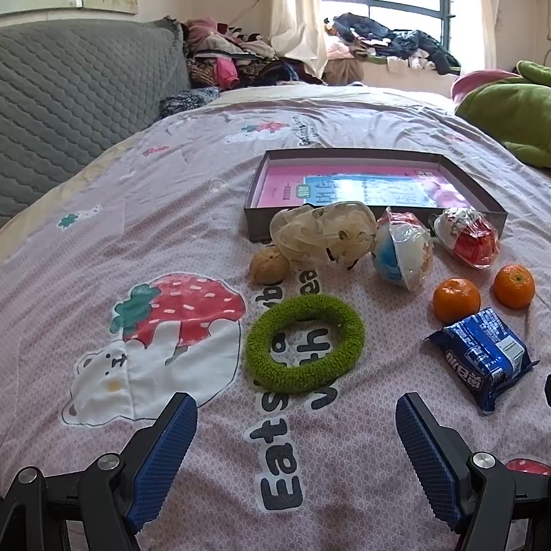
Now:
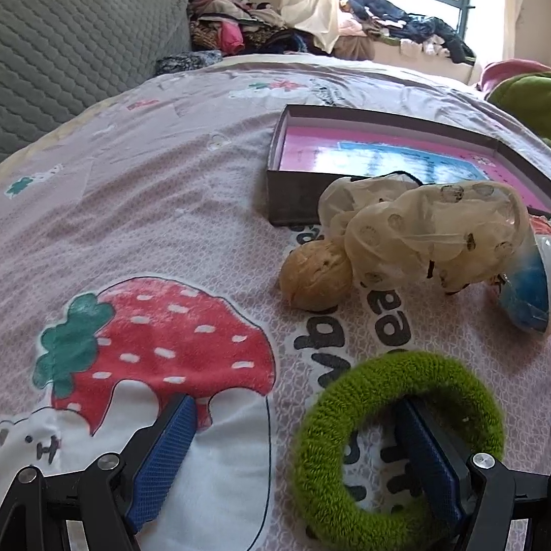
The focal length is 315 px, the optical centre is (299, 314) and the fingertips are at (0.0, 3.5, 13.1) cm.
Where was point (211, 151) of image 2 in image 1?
[213, 193]
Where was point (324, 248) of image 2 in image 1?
[271, 249]
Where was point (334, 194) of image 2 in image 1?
[277, 220]
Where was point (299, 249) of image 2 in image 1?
[259, 251]
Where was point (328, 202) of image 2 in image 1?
[274, 224]
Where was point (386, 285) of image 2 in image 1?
[310, 267]
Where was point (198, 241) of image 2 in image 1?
[206, 253]
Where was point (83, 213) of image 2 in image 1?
[128, 239]
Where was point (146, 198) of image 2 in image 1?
[171, 229]
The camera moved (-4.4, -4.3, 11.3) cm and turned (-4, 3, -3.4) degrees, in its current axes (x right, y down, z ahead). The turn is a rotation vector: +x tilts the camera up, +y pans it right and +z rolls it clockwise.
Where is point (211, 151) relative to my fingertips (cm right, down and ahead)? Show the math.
In image 1: (213, 193)
Lens distortion: too large to triangulate
Depth ~ 26.5 cm
Right of the camera ~ -8.5 cm
Down from the camera ~ -15.7 cm
From the fingertips = (right, down, depth) - fingertips = (-8.5, -15.7, 26.5) - (0.0, 3.5, 13.1) = (-8.5, -19.2, 13.4) cm
Is that point where the fingertips would close? no
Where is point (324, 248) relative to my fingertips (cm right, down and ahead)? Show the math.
In image 1: (271, 249)
Lens distortion: small
Without the rotation = (271, 249) rotated by (4, -3, 3.4) degrees = (258, 223)
Parallax in x = 258 - 324 = -66 px
Pixels from centre = 258 - 299 = -41 px
Depth = (focal length * move right - pixels from centre * move ahead) / parallax = (315 * (-4.4) - (-41) * 11.3) / (-66) = (-1386 - (-463.3)) / (-66) = -922.7 / (-66) = 14.0 cm
Right of the camera = (x - centre x) * depth / focal length = (324 - 299) * 14.0 / 315 = 1.1 cm
Down from the camera = (y - centre y) * depth / focal length = (248 - 314) * 14.0 / 315 = -2.9 cm
From the fingertips = (right, down, depth) - fingertips = (1.1, -2.9, 14.0) - (0.0, 3.5, 13.1) = (1.1, -6.4, 0.9) cm
Is that point where the fingertips would close? no
